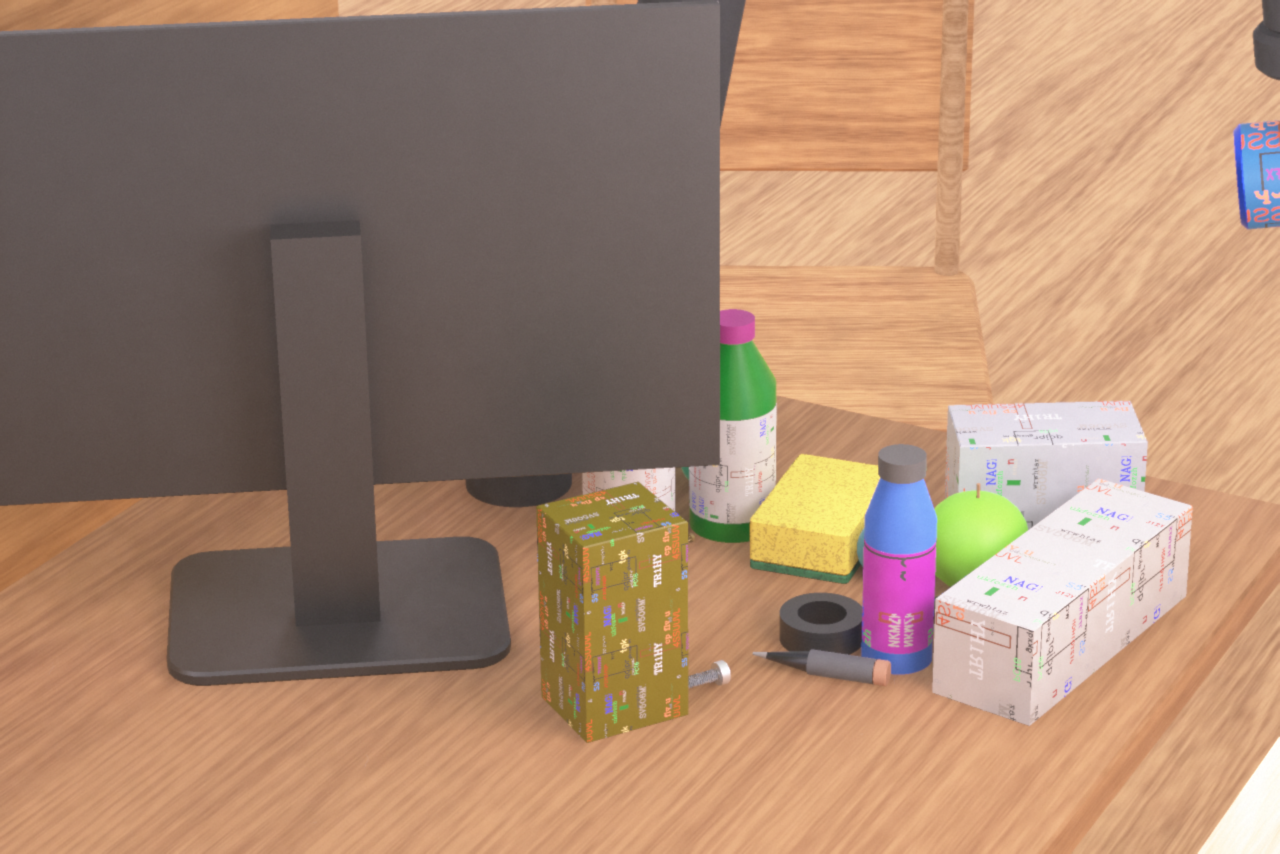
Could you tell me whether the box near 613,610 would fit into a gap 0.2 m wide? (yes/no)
Yes.
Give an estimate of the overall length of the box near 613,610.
0.15 m.
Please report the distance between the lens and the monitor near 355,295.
1.95 m.
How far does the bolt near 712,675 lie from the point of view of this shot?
1.99 m.
